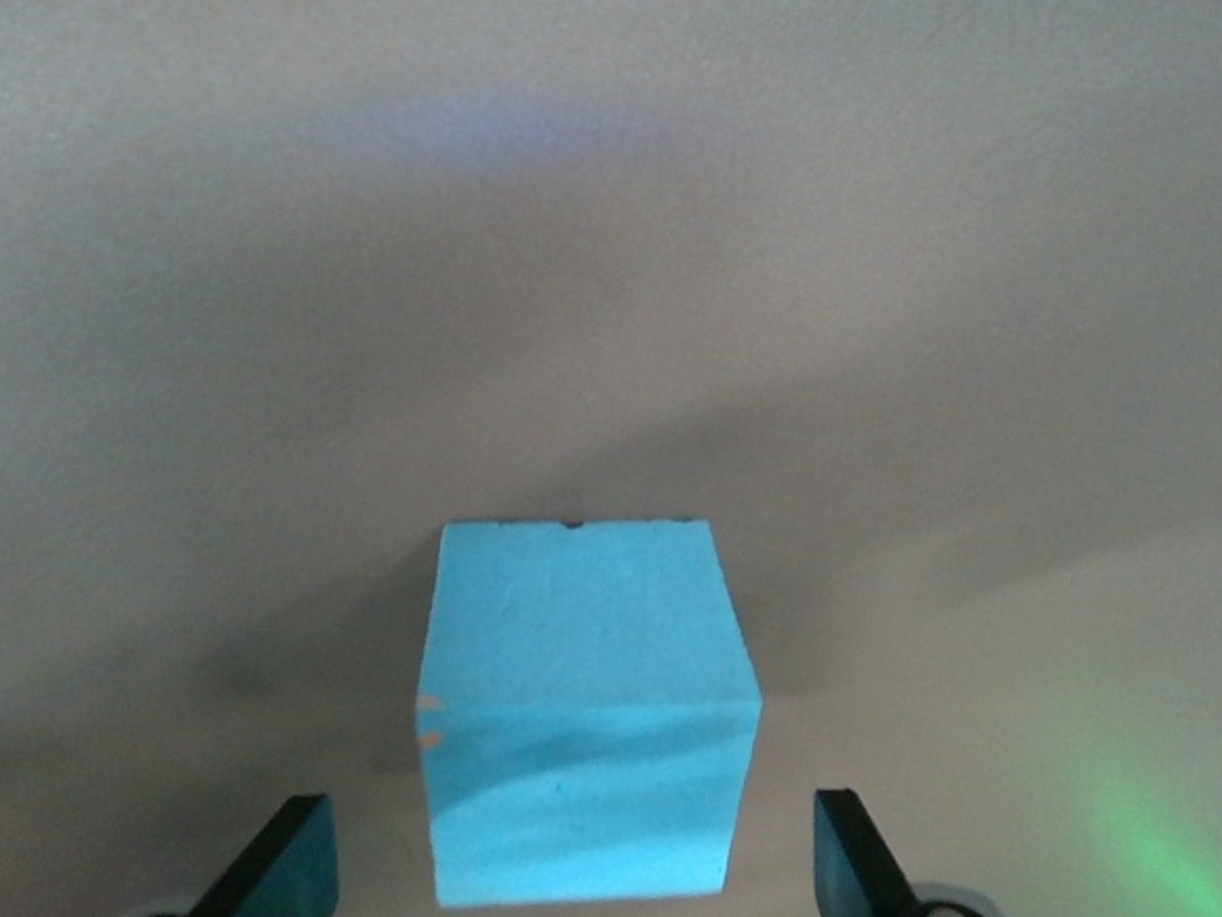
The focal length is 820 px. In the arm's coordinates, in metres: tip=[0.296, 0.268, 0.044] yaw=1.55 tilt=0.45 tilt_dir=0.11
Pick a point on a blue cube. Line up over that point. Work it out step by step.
Blue cube: at (584, 700)
Spot straight below the gripper: (576, 801)
Error right in the picture: about 0.002 m
Error up in the picture: about 0.031 m
Picture right, in the arm's axes = (cos(yaw), sin(yaw)) = (cos(1.55), sin(1.55)) = (0.021, 1.000)
Picture up, in the arm's axes = (-sin(yaw), cos(yaw)) = (-1.000, 0.021)
Move = error right * picture right + error up * picture up = 0.002 * (0.021, 1.000) + 0.031 * (-1.000, 0.021) = (-0.031, 0.003) m
Target = tip + move = (0.296, 0.268) + (-0.031, 0.003) = (0.265, 0.271) m
Length of the move = sqrt((-0.031)^2 + 0.003^2) = 0.031 m
Lined up before the move (within 0.02 m)? 0.031 >= 0.02, so no
